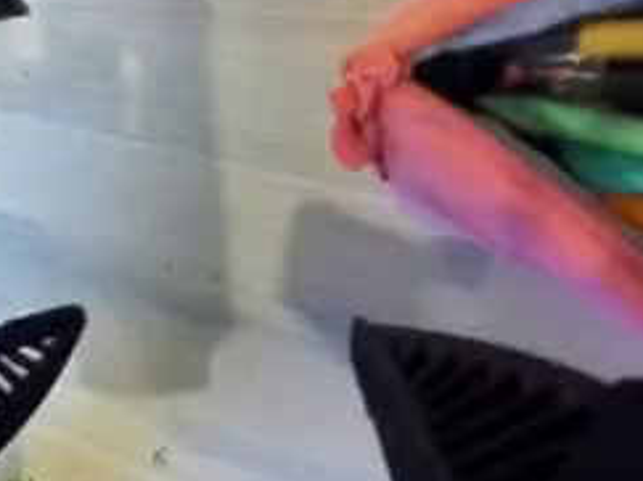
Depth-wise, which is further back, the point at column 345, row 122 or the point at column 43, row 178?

point at column 43, row 178

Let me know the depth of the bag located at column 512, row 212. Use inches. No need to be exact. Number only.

10

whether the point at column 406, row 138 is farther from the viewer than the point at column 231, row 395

No.

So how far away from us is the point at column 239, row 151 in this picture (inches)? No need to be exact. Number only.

15

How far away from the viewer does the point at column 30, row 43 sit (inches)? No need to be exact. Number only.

16

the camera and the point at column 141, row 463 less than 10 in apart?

No.

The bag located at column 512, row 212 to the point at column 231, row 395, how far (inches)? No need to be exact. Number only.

7

